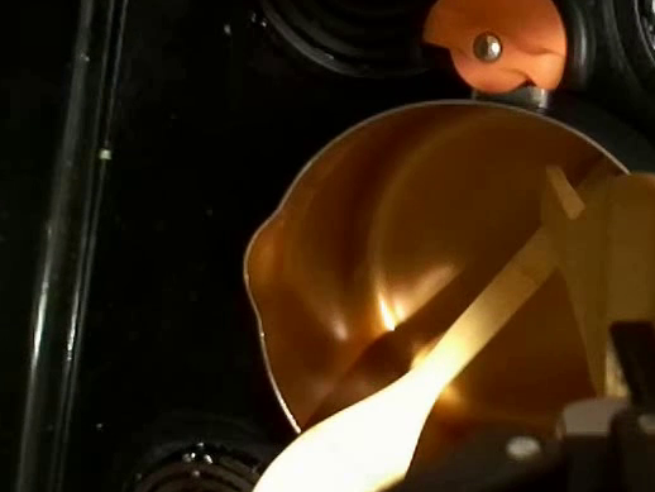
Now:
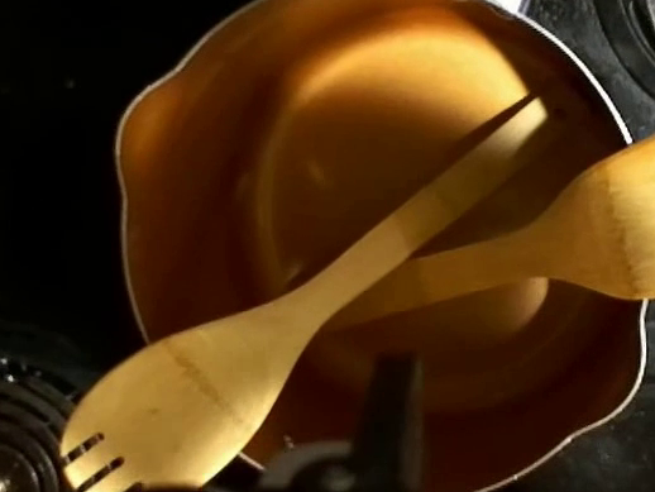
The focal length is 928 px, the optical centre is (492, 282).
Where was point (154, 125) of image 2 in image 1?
[271, 253]
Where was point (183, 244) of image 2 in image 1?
[316, 338]
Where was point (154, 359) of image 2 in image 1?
[304, 444]
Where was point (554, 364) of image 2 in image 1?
hidden
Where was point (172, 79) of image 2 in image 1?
[276, 218]
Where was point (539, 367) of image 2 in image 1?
hidden
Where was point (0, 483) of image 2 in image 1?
out of view
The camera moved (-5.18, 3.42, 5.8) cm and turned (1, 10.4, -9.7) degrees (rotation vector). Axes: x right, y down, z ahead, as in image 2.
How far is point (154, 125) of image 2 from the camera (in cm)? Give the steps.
Match in image 1: (271, 253)
Lens distortion: small
Corrected for the turn = (271, 253) rotated by (-1, -10.4, 9.7) degrees = (91, 214)
Parallax in y = 214 - 125 = 89 px
Pixels from centre = 214 - 282 = -68 px
Depth = (focal length × move down - pixels from centre × move ahead) / parallax = (928 × 3.42 - (-68) × 5.8) / 89 = (3173.76 - (-394.4)) / 89 = 3568.16 / 89 = 40.1 cm
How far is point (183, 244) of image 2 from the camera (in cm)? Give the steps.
Match in image 1: (316, 338)
Lens distortion: small
Corrected for the turn = (316, 338) rotated by (-1, -10.4, 9.7) degrees = (125, 311)
Parallax in y = 311 - 244 = 67 px
Pixels from centre = 311 - 282 = 29 px
Depth = (focal length × move down - pixels from centre × move ahead) / parallax = (928 × 3.42 - 29 × 5.8) / 67 = (3173.76 - 168.2) / 67 = 3005.56 / 67 = 44.9 cm
